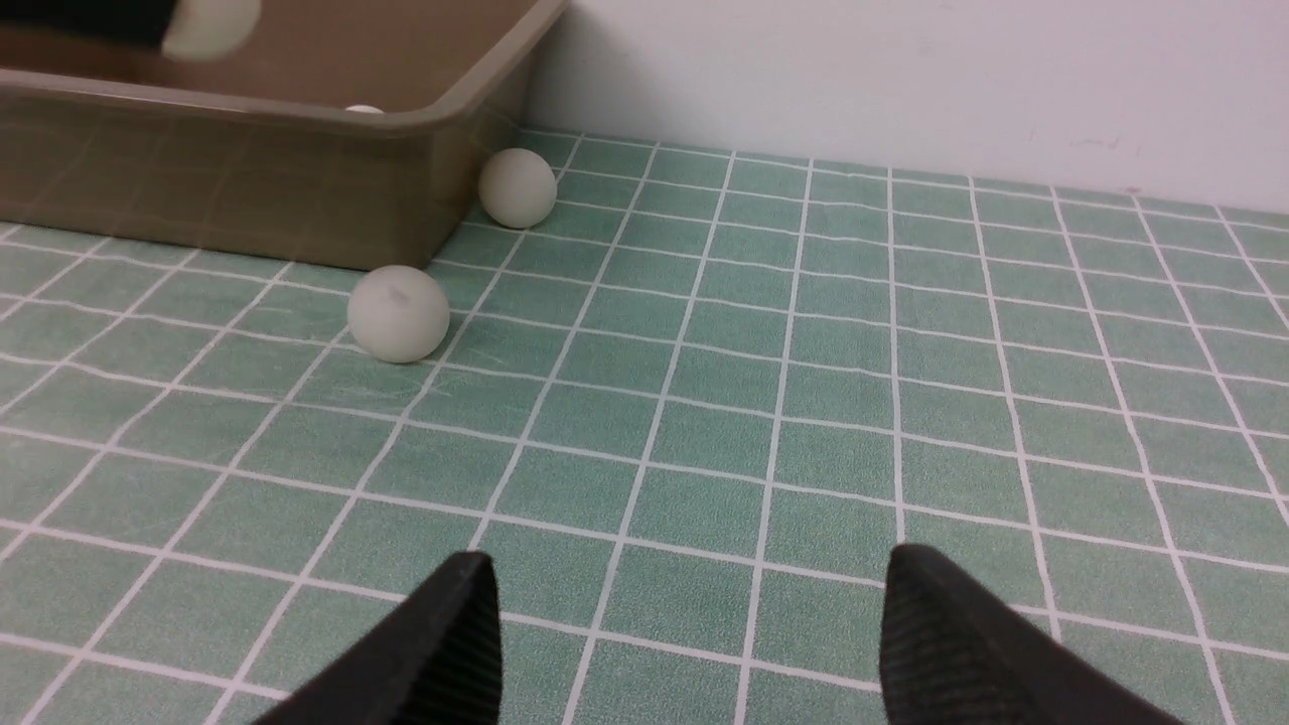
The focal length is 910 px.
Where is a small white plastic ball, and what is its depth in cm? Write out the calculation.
Location: (400, 315)
Opposite edges: (347, 315), (449, 315)
Apparent size = 449 - 347 = 102 px
Physical size ≈ 3.9 cm
Distance from the camera = focal length * physical size / apparent size = 910 * 3.9 / 102 = 34.8 cm
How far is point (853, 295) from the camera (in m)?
0.43
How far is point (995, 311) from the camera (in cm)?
42.9
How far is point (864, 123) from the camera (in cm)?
54.1
